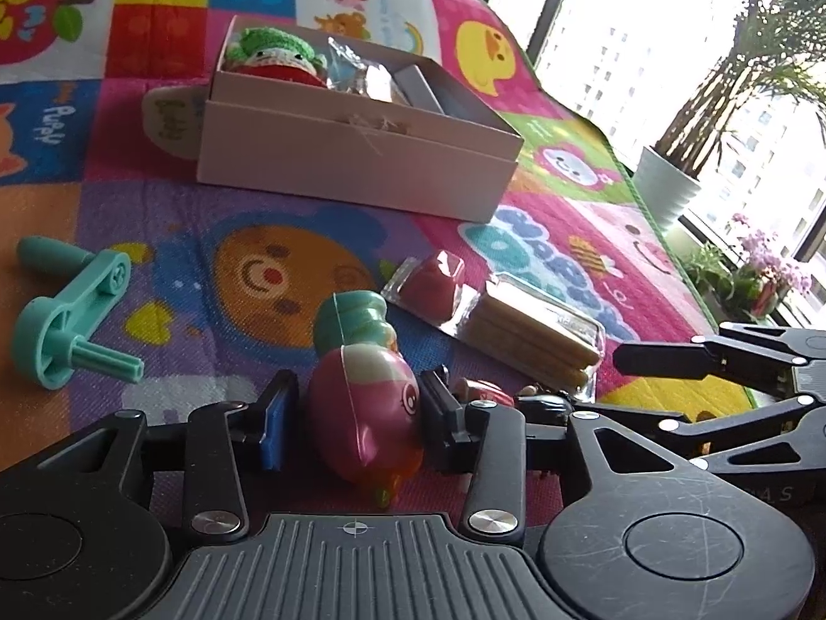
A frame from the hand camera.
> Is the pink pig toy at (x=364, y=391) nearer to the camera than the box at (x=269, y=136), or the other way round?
The pink pig toy.
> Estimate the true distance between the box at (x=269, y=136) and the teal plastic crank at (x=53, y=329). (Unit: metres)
0.161 metres.
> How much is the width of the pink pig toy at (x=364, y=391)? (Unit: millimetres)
29 millimetres.
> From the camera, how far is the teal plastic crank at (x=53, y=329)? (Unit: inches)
5.1 inches.
